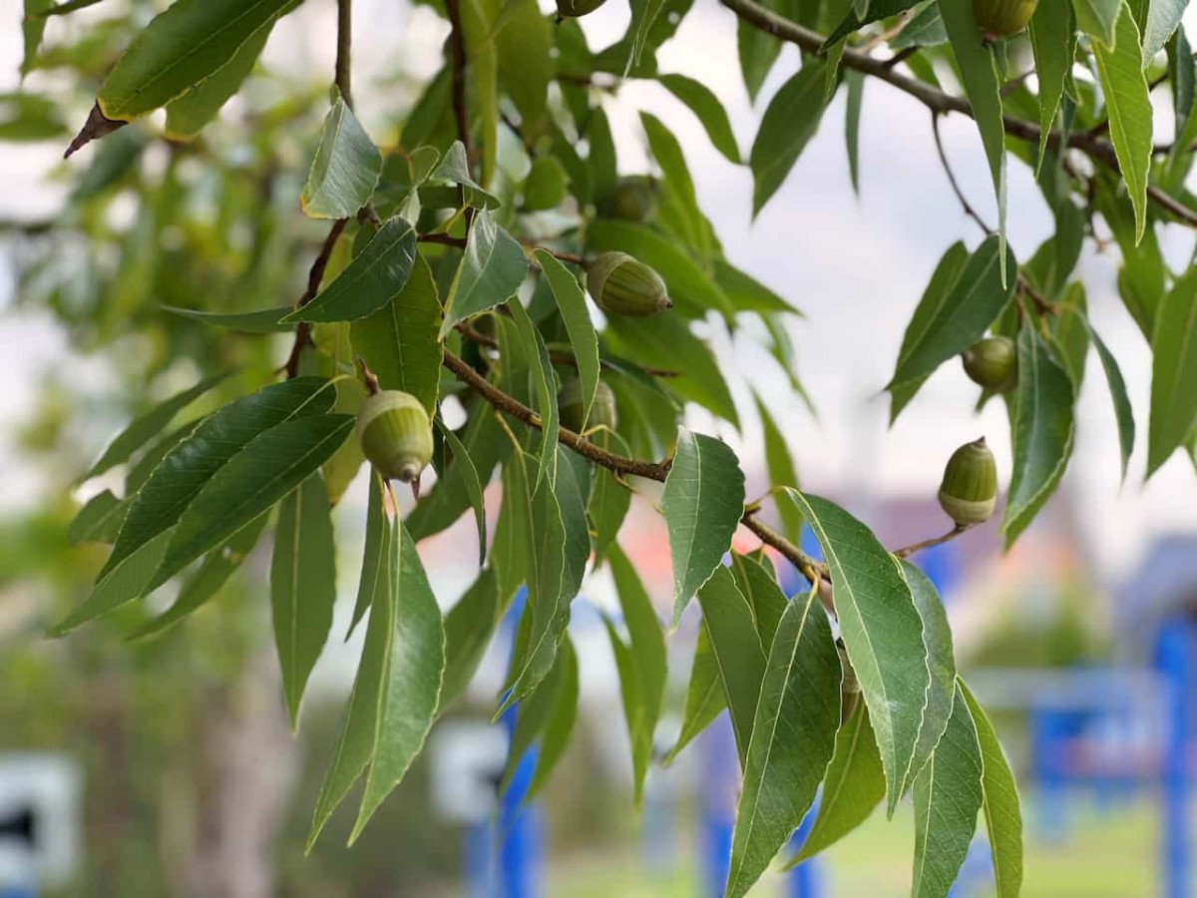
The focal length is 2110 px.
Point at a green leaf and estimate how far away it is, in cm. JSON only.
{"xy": [875, 633], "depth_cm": 43.8}
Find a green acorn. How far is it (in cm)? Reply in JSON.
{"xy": [395, 435], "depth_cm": 42.1}
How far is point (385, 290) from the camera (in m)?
0.439
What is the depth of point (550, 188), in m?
0.604
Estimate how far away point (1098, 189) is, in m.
0.606
